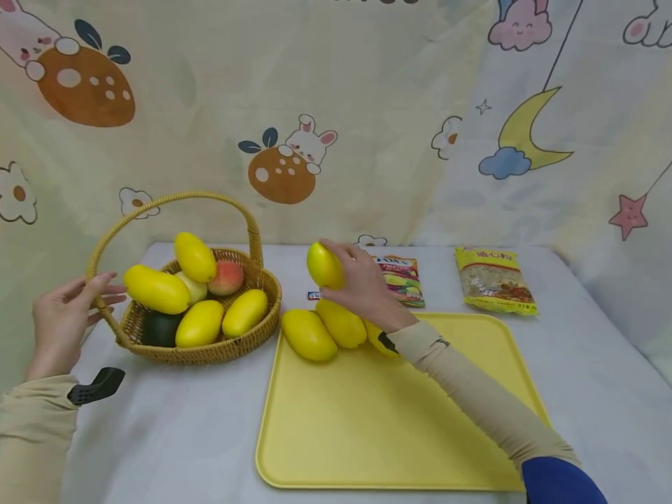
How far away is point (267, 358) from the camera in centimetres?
57.3

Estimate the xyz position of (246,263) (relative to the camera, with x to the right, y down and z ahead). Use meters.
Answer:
(-0.174, 0.025, 0.647)

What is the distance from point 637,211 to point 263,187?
733 millimetres

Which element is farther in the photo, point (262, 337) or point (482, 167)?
point (482, 167)

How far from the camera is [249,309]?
1.936 feet

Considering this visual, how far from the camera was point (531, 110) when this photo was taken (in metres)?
0.579

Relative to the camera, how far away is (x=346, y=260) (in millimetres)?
460

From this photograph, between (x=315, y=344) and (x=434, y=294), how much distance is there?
0.279m

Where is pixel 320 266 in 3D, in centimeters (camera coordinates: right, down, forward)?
(-2.3, 2.3, 48.4)

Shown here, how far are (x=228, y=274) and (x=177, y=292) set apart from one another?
10.9 centimetres

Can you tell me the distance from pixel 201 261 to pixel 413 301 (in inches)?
16.04

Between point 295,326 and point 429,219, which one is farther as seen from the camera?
point 429,219

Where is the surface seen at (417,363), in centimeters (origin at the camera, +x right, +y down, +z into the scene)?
(10.0, 15.0, 39.3)

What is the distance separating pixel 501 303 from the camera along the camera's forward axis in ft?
2.065

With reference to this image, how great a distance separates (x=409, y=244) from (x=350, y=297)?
0.425m

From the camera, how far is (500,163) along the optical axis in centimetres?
65.1

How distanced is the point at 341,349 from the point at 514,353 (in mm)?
297

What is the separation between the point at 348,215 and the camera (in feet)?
2.404

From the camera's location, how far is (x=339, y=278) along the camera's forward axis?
47.9 cm

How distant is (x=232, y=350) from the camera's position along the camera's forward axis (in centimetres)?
53.1
